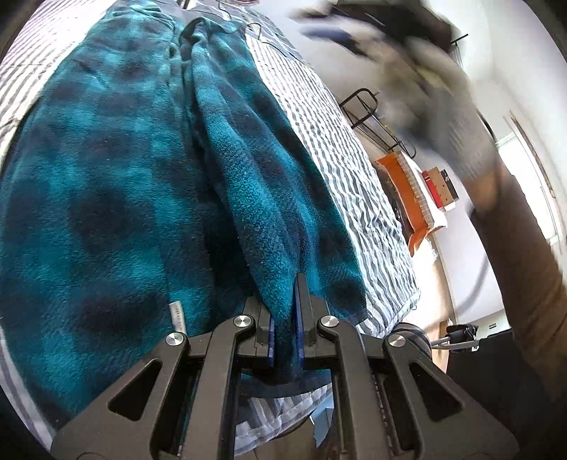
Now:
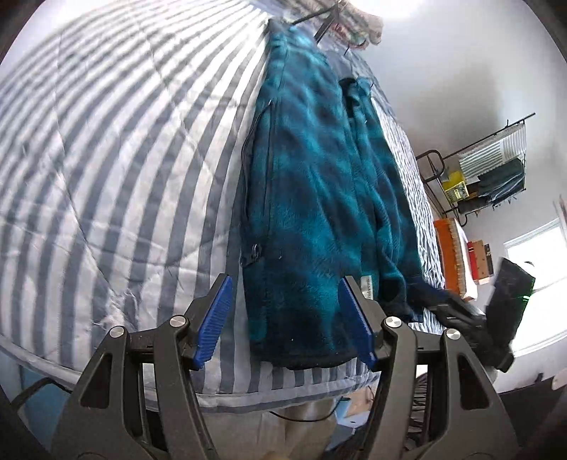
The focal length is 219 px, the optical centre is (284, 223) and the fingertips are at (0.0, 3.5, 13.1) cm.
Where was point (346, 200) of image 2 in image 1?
[118, 179]
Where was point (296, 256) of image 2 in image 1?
[7, 311]
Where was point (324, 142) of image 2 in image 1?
[110, 106]
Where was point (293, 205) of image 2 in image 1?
[7, 231]
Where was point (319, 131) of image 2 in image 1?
[104, 95]
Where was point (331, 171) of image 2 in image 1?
[105, 142]
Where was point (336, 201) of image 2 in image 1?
[97, 188]
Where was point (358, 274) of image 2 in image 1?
[154, 303]
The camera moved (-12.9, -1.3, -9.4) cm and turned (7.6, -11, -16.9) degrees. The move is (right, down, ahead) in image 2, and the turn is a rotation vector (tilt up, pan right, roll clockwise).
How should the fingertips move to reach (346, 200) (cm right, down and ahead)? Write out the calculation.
Same point in image 1: (118, 179)
Lens distortion: too large to triangulate
Estimated depth ≈ 21.4 cm
Right of the camera ≈ 6.2 cm
Down from the camera ≈ -2.3 cm
From the fingertips = (right, down, depth) − fingertips = (6.2, -2.3, 21.4) − (0.0, 3.5, 13.1) = (6.2, -5.8, 8.3) cm
Between the fingers? no
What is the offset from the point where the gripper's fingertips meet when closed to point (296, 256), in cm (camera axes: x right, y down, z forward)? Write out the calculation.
Same point in image 1: (7, 311)
Lens distortion: too large to triangulate
Estimated depth ≈ 14.6 cm
Right of the camera = (x − centre x) × depth / focal length = (296 − 284) × 14.6 / 219 = 0.8 cm
Down from the camera = (y − centre y) × depth / focal length = (256 − 223) × 14.6 / 219 = 2.2 cm
From the fingertips = (right, down, depth) − fingertips = (0.8, 2.2, 14.6) − (0.0, 3.5, 13.1) = (0.8, -1.3, 1.5) cm
Between the fingers? no
